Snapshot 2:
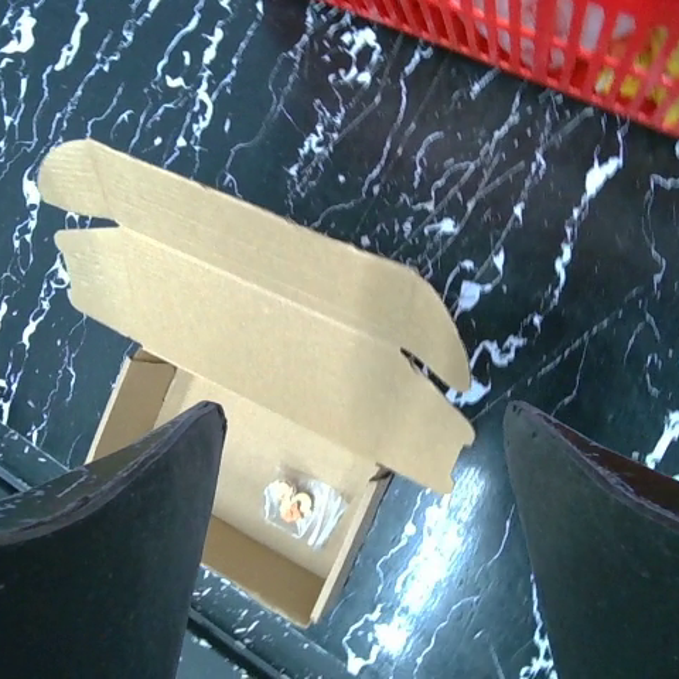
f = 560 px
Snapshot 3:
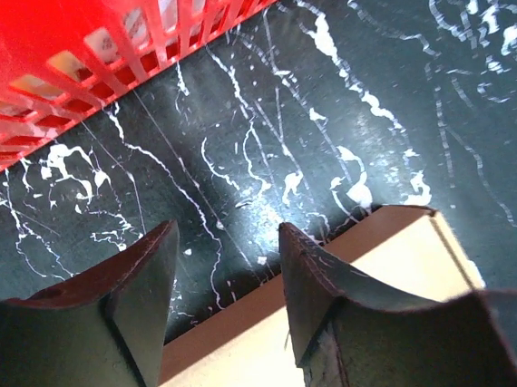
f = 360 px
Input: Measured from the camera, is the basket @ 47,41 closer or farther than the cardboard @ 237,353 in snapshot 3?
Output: closer
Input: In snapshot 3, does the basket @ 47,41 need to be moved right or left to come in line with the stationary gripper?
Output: right
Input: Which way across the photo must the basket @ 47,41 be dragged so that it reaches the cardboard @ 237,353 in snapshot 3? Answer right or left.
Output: right
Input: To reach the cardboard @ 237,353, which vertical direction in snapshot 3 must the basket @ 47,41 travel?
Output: down
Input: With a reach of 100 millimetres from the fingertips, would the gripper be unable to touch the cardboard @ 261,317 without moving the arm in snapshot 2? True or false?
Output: True
